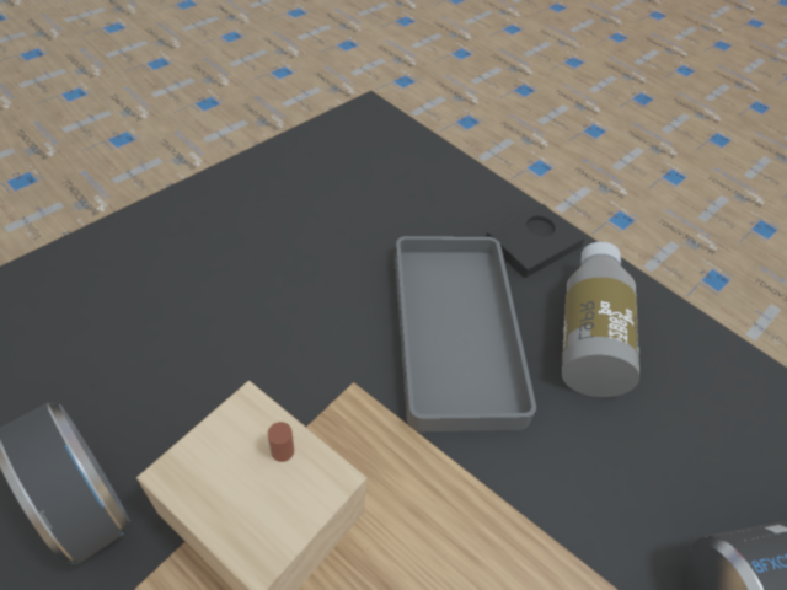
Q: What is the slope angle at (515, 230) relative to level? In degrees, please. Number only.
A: 0
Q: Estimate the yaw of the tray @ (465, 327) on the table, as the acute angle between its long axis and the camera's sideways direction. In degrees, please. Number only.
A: 87
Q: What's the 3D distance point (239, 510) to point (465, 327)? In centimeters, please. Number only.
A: 22.4
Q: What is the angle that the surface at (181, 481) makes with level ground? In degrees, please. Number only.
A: 0
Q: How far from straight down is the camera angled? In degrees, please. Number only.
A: 39
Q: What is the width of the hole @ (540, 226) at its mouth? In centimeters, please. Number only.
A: 2.6
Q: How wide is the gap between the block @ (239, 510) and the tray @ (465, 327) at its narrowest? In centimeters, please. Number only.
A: 6.6
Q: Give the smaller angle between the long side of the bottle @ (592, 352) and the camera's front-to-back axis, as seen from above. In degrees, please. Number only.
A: 7
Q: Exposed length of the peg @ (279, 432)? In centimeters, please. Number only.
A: 2.3
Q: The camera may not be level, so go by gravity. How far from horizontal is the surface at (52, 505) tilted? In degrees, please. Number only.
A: 41
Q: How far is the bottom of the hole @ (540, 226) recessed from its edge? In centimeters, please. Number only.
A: 0.5
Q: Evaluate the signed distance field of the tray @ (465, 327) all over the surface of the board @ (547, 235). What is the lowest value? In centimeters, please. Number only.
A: 0.5
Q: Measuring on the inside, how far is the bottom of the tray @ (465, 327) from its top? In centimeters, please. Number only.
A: 1.6
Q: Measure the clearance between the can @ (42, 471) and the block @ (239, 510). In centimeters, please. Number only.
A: 1.4
